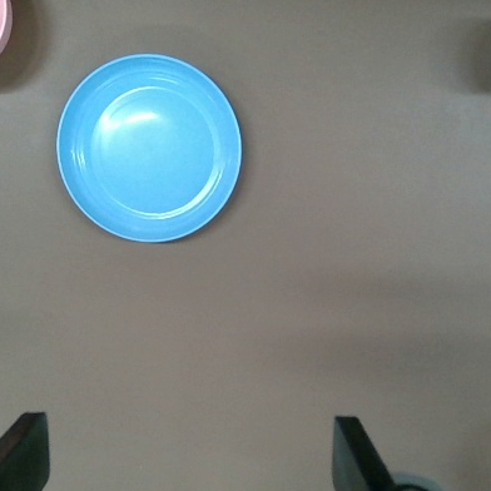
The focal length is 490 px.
Operator: In the robot's view, is the blue plate near (147, 133) narrower than 40 centimeters?
Robot: yes
Operator: Which way does the blue plate near (147, 133) need to move, left or right, to be horizontally centred in the photo?
Robot: right
